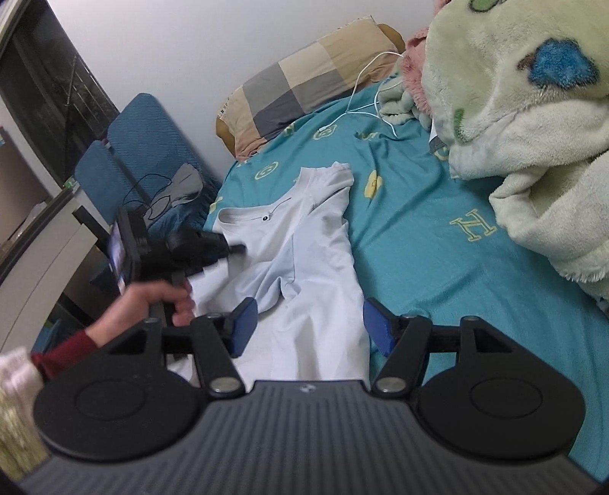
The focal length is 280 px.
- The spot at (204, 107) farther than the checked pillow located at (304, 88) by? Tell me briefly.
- Something like 0.290 m.
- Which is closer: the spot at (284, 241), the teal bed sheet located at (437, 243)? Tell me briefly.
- The teal bed sheet located at (437, 243) is closer to the camera.
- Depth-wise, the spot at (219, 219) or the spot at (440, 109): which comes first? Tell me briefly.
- The spot at (440, 109) is closer to the camera.
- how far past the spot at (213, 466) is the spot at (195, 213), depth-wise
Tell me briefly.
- 1.007 m behind.
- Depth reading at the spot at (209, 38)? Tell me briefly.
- I'd say 0.945 m.
